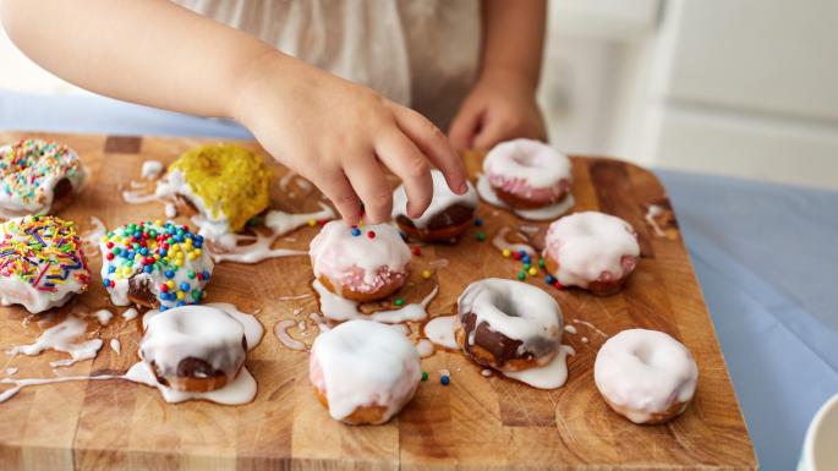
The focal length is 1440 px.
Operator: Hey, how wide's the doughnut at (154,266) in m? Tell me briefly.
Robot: Around 0.049 metres, I'd say.
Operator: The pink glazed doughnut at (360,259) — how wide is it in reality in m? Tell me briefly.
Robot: 0.046 metres or so.
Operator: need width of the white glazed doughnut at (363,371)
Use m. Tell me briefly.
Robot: Something like 0.046 metres.
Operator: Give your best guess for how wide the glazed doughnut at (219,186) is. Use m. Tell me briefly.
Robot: About 0.050 metres, judging by the image.
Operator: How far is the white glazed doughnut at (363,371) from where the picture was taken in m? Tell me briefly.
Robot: 0.583 metres from the camera.
